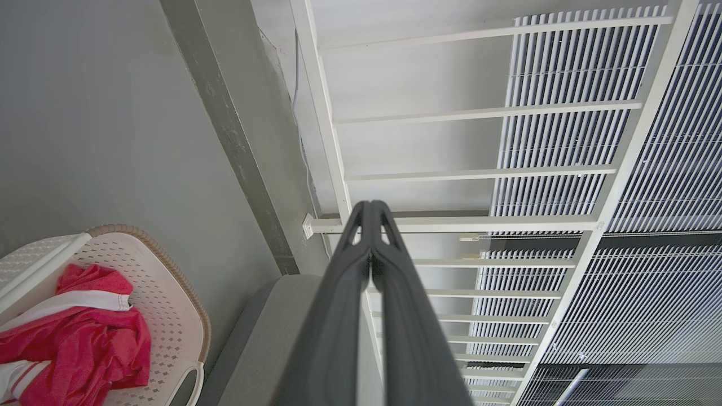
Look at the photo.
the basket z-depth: 41.8 cm
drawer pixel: no drawer in view
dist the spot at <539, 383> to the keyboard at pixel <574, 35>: not in the image
